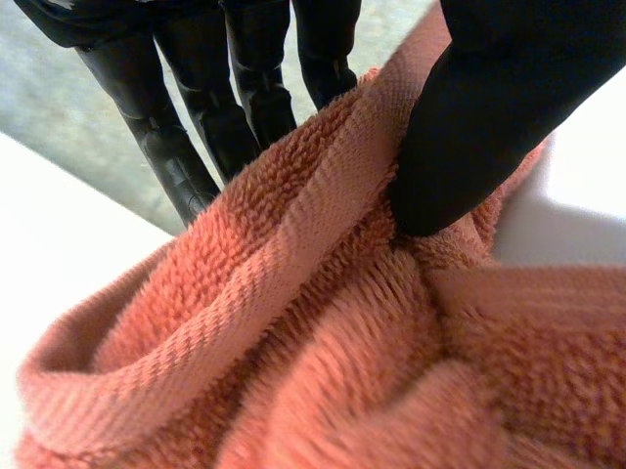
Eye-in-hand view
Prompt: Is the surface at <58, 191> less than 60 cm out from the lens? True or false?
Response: True

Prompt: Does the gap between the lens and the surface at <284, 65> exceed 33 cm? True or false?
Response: True

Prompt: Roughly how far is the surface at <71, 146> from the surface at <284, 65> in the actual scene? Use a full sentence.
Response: Measured point to point, the surface at <71, 146> and the surface at <284, 65> are 26.5 cm apart.

